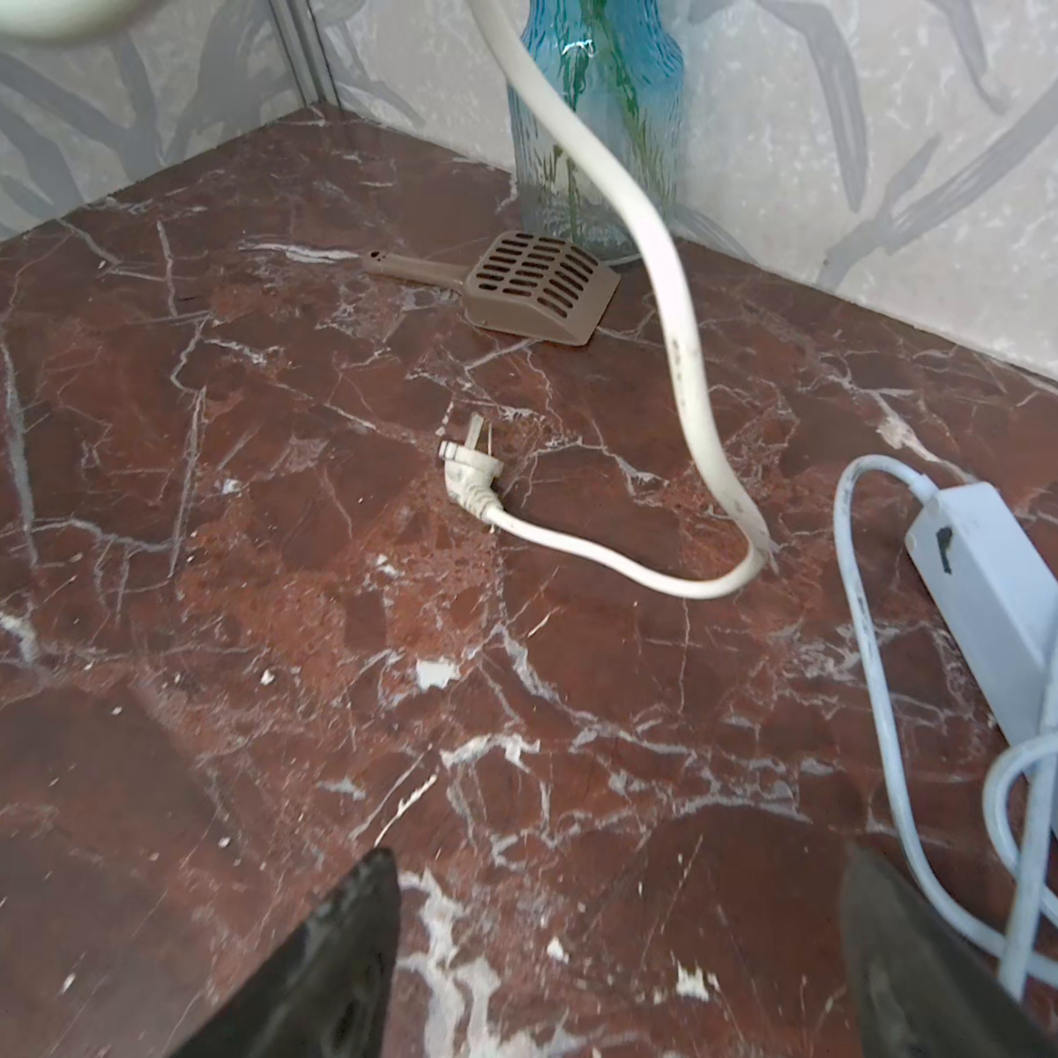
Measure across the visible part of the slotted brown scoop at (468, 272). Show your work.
Real size: about 18.9 cm
Endpoints: (370, 253), (608, 301)
Size in the image = sqrt((608 - 370)^2 + (301 - 253)^2) = 243 px
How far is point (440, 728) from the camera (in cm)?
26.4
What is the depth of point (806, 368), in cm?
39.5
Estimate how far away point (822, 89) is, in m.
0.398
